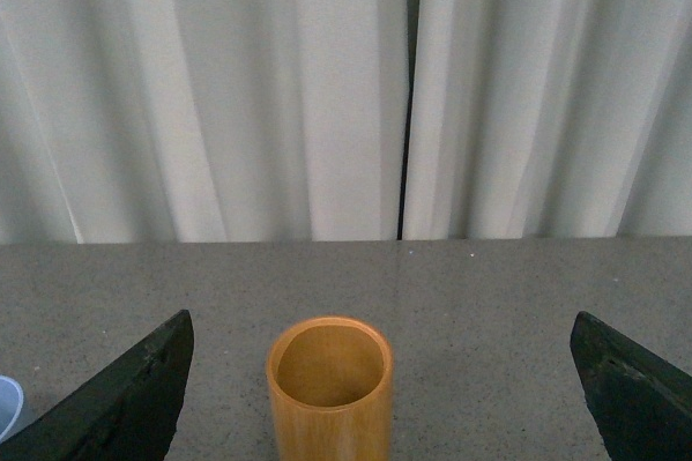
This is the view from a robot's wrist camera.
the blue cup at (0, 414) forward offset from fingertips along the gripper's axis: 14.1 cm.
the blue cup at (0, 414) alignment move from the gripper axis: Left: 25.3 cm, down: 22.0 cm.
